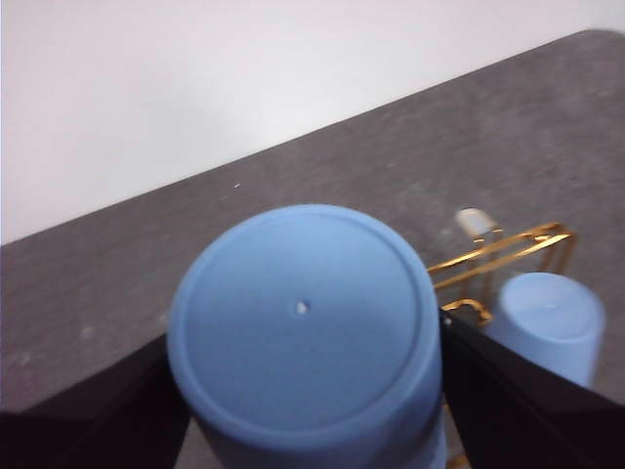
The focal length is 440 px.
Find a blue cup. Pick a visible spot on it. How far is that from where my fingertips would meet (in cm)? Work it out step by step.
Where the fingertips would meet: at (319, 324), depth ≈ 13.3 cm
Blue cup: at (305, 347), depth ≈ 9.0 cm
Ahead = object depth - fingertip depth = 9.0 - 13.3 = -4.3 cm
Right of the fingertips ≈ -0.3 cm
Down from the fingertips ≈ -0.4 cm
Straight-line distance = √(ahead² + right² + down²) = √((-4.3)² + (-0.3)² + (-0.4)²) = 4.3 cm
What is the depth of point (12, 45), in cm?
45.5
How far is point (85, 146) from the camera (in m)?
0.551
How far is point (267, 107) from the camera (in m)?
0.624
